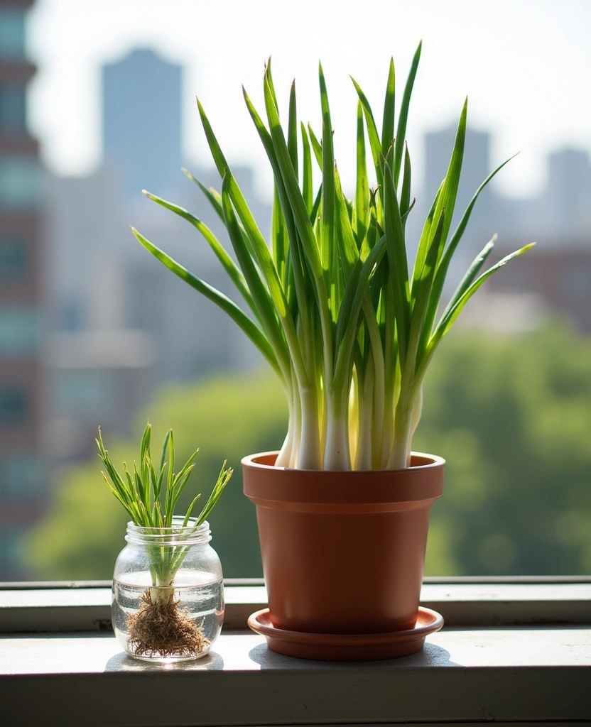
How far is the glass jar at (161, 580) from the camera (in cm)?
135.8
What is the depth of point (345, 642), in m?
1.351
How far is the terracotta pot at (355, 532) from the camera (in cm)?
134.3
